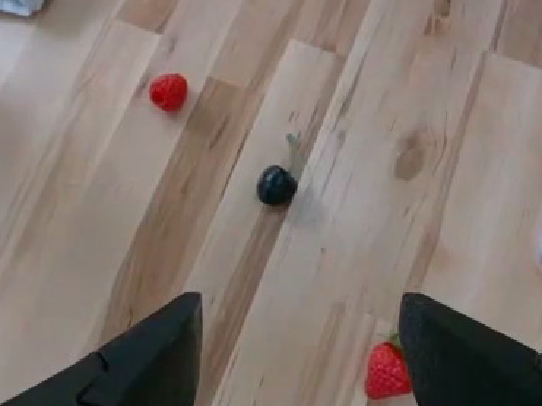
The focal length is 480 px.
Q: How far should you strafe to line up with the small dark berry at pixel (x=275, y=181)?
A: Maybe 0.006m to the left.
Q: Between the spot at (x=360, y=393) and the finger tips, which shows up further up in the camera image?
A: In the camera image, the finger tips appear further up.
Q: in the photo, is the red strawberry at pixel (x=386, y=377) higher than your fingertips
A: No.
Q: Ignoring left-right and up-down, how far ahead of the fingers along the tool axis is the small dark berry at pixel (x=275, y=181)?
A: Estimated 0.197m.
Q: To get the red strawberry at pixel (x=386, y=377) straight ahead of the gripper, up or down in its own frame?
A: Move the gripper down.
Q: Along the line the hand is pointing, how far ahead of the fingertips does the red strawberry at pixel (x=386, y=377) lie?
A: About 0.130m, forward only.
